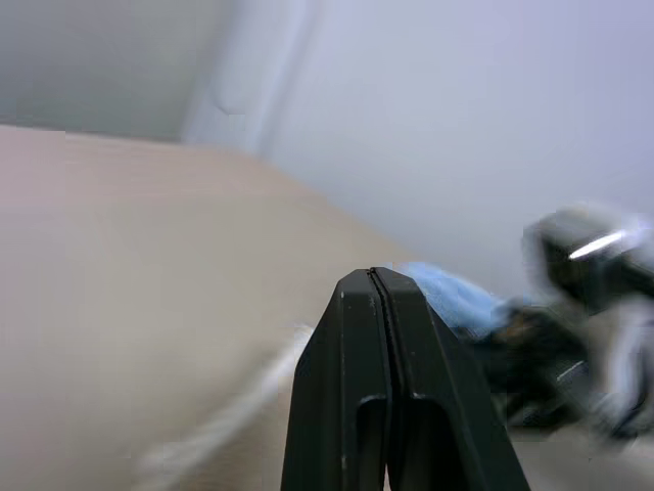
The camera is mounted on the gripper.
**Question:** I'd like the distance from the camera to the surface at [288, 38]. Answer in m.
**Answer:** Approximately 0.792 metres.

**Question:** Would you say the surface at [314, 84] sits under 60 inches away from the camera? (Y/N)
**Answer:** Y

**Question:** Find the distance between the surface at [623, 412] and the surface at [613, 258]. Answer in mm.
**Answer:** Close to 73 millimetres.

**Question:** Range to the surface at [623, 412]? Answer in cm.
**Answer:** It's roughly 18.2 centimetres from the lens.

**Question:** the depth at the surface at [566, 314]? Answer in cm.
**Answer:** Depth: 19.3 centimetres.

